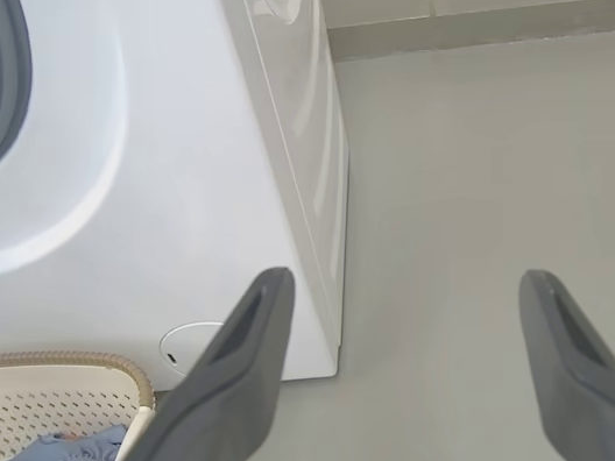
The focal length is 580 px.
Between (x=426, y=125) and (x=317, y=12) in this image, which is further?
(x=426, y=125)

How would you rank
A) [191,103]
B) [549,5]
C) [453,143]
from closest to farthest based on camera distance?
[191,103], [453,143], [549,5]

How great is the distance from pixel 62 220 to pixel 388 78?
659 millimetres

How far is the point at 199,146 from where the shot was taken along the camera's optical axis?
38.8cm

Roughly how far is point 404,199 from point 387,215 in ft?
0.118

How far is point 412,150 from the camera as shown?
0.830 m

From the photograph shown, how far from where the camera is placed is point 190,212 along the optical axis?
1.411 ft

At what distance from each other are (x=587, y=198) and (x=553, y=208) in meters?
0.048

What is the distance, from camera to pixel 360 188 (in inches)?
31.33

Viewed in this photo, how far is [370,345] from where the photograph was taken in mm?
610

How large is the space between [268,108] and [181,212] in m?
0.099

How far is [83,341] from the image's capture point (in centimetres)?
55.1

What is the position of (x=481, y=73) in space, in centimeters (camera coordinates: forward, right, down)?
(93.4, 29.1, -26.2)

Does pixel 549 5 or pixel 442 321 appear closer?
pixel 442 321

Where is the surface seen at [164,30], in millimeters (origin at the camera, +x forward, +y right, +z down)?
(333, -80, -112)

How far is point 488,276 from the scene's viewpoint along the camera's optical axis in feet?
2.089

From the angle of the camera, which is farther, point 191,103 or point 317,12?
point 317,12

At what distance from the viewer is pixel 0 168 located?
0.443 m

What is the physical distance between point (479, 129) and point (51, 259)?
0.599 metres

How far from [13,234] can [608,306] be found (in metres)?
0.554

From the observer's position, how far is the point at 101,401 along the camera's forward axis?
1.800ft

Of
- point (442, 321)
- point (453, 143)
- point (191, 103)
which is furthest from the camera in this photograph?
point (453, 143)

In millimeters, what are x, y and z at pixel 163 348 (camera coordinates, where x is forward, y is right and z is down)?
(552, -128, 107)
